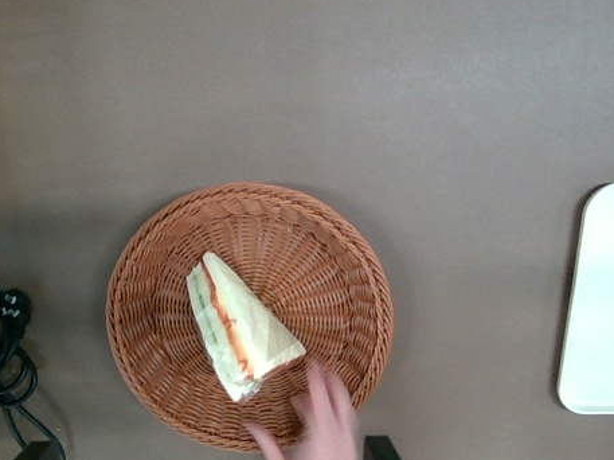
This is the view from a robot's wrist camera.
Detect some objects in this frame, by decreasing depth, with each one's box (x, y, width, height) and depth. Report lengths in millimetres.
1. brown wicker basket: [106, 183, 288, 268], 558 mm
2. wrapped sandwich: [187, 253, 119, 148], 483 mm

